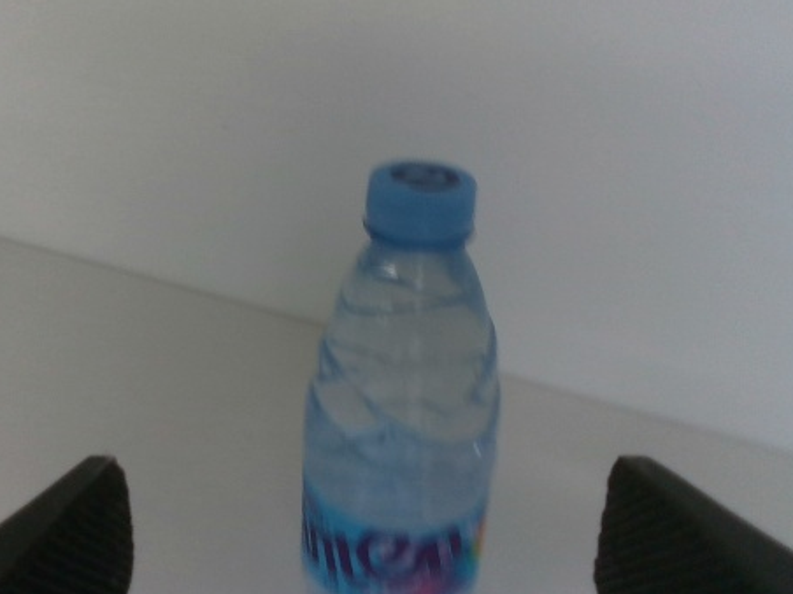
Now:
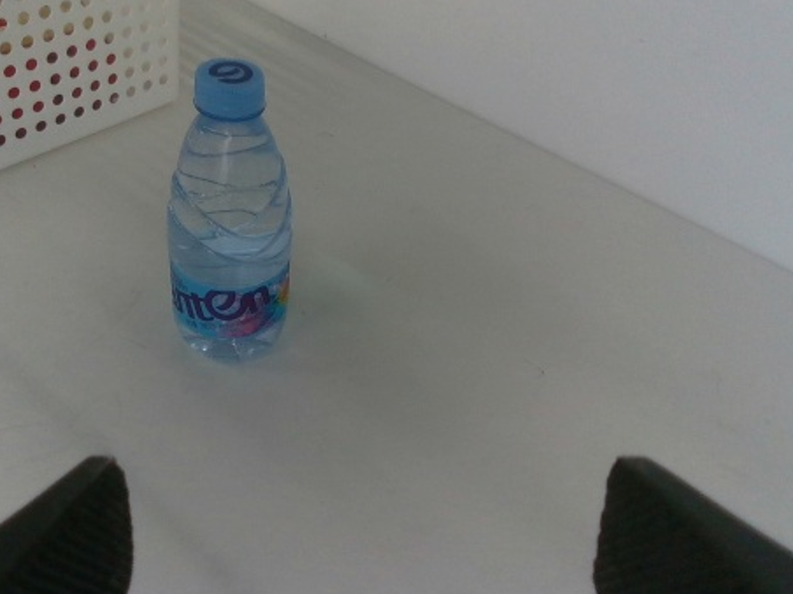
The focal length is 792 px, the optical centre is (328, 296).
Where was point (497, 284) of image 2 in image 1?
hidden
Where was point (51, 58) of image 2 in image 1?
out of view
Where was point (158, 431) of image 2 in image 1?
out of view
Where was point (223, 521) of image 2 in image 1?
out of view
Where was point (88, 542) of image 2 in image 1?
on the gripper
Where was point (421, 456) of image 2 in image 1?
out of view
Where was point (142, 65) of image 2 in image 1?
out of view
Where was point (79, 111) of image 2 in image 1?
out of view
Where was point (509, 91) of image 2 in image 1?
[118, 226]
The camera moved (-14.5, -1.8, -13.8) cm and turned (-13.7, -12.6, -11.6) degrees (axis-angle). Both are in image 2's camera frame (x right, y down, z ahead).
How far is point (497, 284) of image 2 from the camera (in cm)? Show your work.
In image 1: hidden, so can't triangulate
Depth by eye ≈ 51.4 cm
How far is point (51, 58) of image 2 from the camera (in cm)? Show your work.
In image 1: out of view, so can't triangulate
Depth by eye ≈ 53.7 cm
